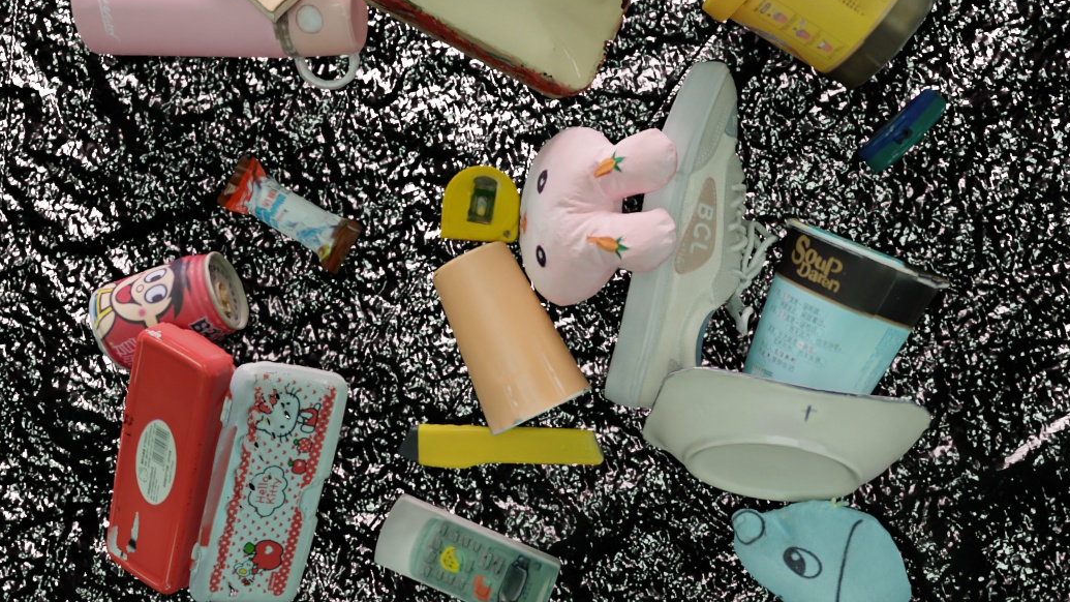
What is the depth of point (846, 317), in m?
0.584
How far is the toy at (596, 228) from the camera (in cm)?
62.5
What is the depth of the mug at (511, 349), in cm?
67.2
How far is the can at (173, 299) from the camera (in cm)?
69.6
